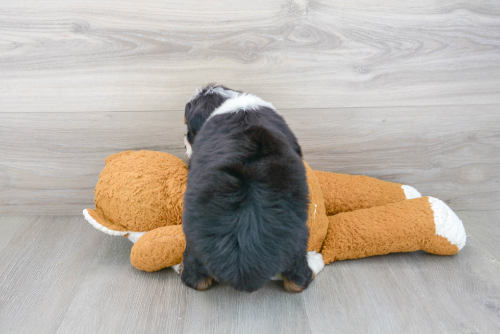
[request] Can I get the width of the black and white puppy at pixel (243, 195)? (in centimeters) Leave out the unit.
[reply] 16.5
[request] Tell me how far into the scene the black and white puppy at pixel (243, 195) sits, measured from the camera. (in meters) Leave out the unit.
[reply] 0.597
